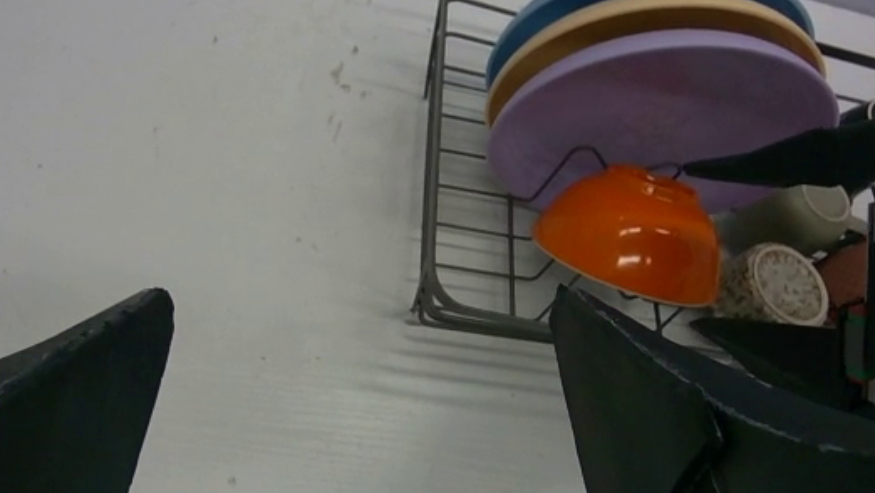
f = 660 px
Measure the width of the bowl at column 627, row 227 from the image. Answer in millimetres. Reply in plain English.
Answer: I'd put it at 102 mm.
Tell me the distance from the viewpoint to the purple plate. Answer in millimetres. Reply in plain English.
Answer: Looks like 369 mm.
